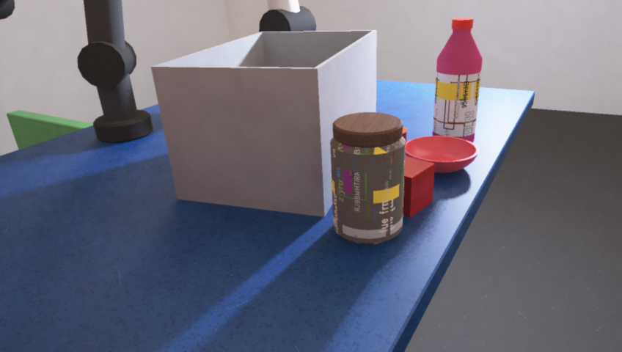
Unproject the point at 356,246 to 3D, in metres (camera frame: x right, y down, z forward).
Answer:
(0.047, 0.072, 0.459)

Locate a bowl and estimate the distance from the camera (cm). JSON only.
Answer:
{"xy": [442, 152], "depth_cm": 65.5}

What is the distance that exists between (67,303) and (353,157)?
29.0cm

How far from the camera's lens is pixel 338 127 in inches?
16.74

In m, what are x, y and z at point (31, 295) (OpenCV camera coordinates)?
(-0.258, 0.111, 0.413)

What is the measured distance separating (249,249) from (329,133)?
0.515 ft

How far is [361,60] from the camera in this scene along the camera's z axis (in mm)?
626

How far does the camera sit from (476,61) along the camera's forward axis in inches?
25.44

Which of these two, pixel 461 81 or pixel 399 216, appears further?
pixel 461 81

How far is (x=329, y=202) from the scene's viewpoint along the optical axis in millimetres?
532

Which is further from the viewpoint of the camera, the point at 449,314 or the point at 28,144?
the point at 28,144

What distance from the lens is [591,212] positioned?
77.43 inches

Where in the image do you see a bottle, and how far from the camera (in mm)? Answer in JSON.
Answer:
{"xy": [458, 83], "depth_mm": 657}

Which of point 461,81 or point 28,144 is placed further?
point 28,144

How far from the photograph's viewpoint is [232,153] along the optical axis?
52.2 cm

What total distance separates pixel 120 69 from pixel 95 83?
5.0 cm

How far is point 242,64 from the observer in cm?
70.4

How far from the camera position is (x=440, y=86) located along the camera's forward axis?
0.676 metres

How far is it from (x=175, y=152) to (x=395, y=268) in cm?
30.0

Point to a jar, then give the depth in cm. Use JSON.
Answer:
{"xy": [367, 177], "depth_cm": 42.1}
